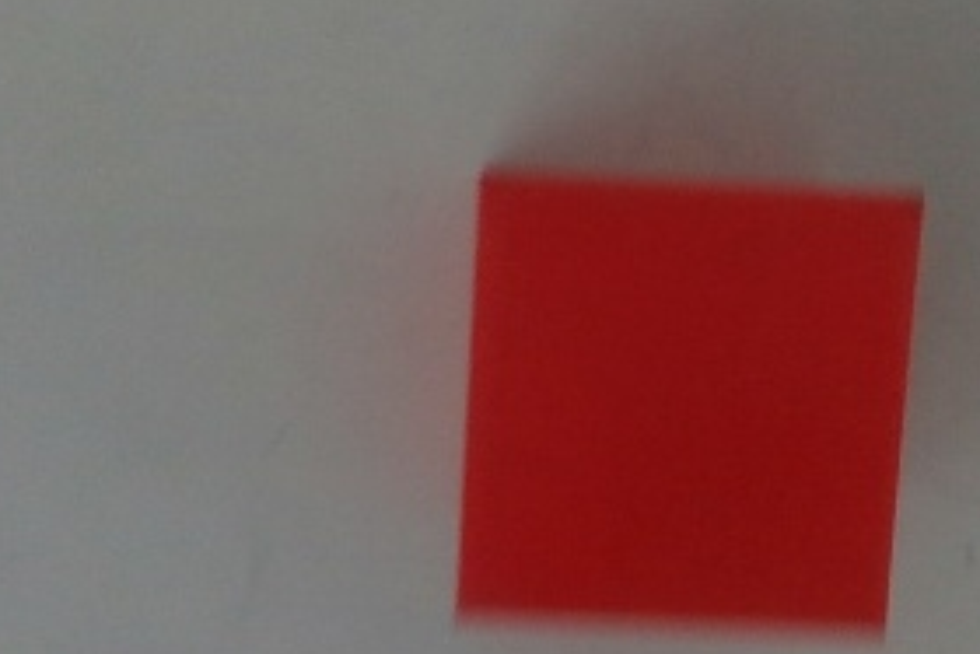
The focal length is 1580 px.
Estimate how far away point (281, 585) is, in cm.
22.9
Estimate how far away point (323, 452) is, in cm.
22.6
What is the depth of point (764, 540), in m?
0.174
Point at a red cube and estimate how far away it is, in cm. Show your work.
Position in the image: (687, 372)
Endpoints: (677, 622), (702, 182)
Apparent size = √((702 - 677)² + (622 - 182)²) = 441 px
True size ≈ 4.8 cm
Distance = focal length · true size / apparent size = 1580 · 4.8 / 441 = 17.2 cm
